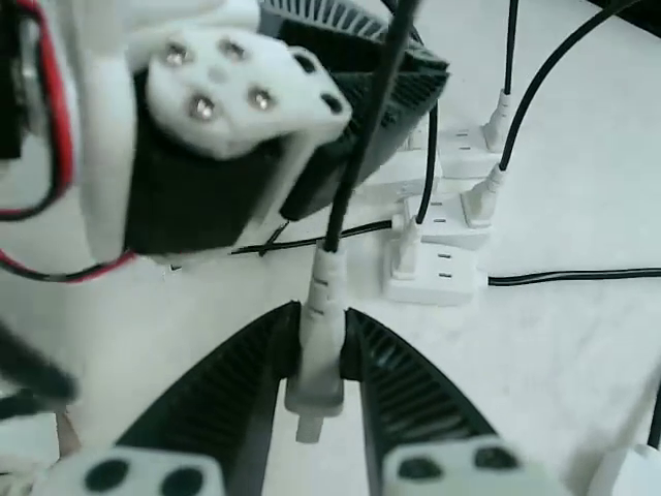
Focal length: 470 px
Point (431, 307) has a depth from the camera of 25.5cm.
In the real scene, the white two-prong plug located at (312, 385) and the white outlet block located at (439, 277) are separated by 15.6cm, point to point.
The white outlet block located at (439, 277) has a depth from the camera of 26.0cm.
